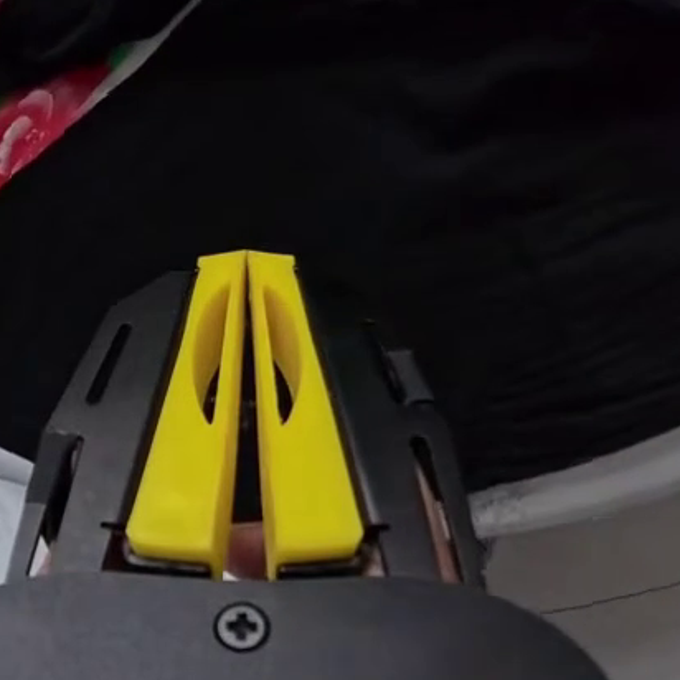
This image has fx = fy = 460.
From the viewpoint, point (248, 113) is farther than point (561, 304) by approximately 40 millimetres.
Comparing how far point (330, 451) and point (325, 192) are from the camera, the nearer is point (330, 451).
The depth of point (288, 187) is 242 millimetres.
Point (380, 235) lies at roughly 230 millimetres from the camera.
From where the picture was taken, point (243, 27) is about 235 millimetres away.
